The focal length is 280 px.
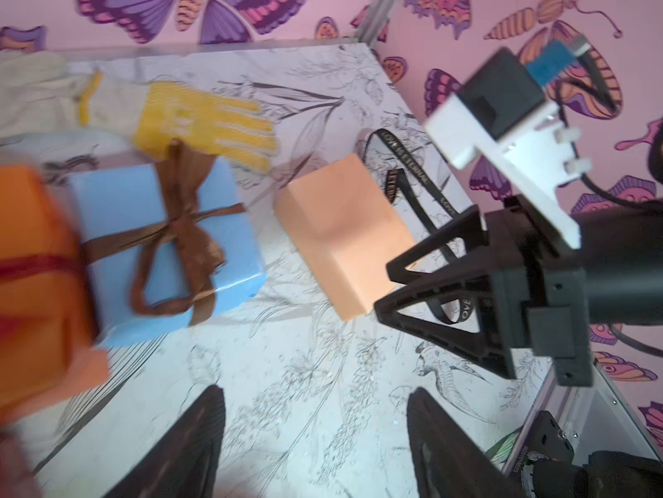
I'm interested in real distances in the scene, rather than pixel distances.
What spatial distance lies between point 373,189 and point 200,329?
0.266 meters

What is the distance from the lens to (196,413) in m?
0.075

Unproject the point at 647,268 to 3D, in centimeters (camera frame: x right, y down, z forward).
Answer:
(14.1, 0.8, 13.2)

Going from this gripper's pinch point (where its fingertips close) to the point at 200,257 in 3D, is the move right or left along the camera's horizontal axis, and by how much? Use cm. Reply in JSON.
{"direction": "left", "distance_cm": 10.3}

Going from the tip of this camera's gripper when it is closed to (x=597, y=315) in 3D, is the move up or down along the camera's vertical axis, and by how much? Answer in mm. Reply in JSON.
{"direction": "up", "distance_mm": 19}

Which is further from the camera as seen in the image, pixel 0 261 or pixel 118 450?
pixel 118 450

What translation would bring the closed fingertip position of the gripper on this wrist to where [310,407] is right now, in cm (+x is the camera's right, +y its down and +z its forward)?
(-1.9, 11.6, 21.7)

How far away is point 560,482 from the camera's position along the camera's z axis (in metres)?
0.365

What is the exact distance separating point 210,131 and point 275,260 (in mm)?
186

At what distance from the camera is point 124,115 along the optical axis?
0.315 meters

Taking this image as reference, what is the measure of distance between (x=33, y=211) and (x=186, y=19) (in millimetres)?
373

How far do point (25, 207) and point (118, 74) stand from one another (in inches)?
10.39

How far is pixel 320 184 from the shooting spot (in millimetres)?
344

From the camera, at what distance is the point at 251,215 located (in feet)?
1.177

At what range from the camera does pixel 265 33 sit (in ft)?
1.622

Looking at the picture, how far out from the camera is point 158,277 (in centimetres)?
21.3

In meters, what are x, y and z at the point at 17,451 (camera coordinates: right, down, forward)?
(-0.234, 0.142, 0.198)

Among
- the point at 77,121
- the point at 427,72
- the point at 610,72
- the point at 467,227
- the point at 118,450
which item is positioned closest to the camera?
the point at 467,227

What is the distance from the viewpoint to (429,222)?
0.511 meters

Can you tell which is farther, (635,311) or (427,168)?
(427,168)

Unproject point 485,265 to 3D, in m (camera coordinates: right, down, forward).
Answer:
(0.076, 0.008, 0.142)

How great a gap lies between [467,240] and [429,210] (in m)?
0.337

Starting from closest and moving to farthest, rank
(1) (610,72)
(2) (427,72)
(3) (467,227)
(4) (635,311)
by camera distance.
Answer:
(4) (635,311)
(3) (467,227)
(1) (610,72)
(2) (427,72)

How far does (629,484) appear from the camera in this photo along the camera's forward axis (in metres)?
0.310

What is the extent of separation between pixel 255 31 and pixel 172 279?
0.464 metres

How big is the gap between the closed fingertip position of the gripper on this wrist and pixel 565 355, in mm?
120

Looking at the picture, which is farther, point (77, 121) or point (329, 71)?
point (329, 71)
